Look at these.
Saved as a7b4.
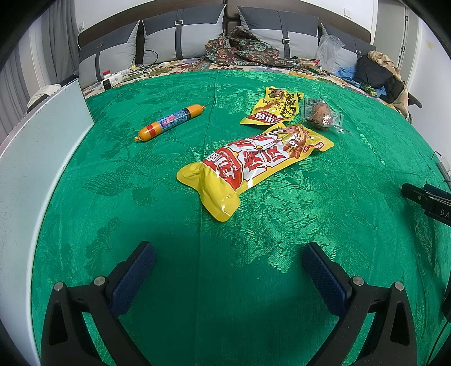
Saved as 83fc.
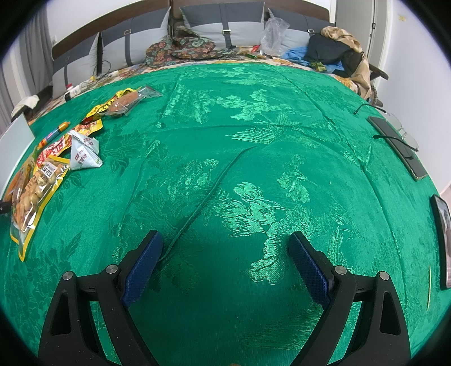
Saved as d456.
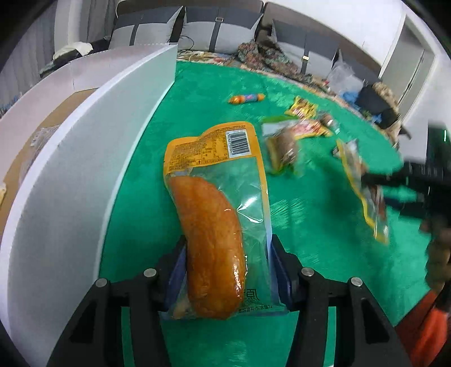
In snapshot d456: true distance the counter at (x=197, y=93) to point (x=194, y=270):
33.6 centimeters
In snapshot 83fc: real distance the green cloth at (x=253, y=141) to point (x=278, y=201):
7.7 centimeters
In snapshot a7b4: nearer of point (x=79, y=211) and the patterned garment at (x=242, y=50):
point (x=79, y=211)
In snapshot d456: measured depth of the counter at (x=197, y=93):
31.0 centimeters
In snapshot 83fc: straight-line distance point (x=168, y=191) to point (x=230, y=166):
6.0 centimeters
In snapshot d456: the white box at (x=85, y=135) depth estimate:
8.6 centimeters
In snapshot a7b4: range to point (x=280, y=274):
10.1 centimeters
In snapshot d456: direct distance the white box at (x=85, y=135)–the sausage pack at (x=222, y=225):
11.5 centimeters
